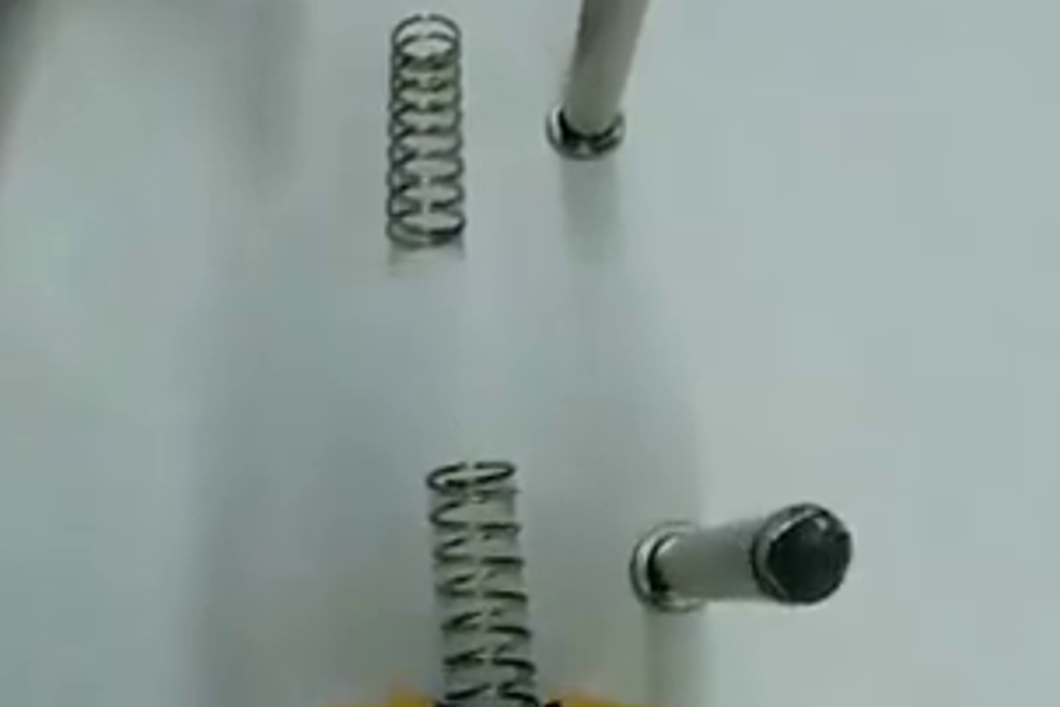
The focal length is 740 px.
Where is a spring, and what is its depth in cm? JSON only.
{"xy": [491, 694], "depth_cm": 12.2}
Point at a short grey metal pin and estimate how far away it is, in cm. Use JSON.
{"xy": [785, 554], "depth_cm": 7.5}
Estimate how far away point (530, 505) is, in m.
0.134
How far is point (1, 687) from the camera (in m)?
0.123
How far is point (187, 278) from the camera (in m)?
0.148
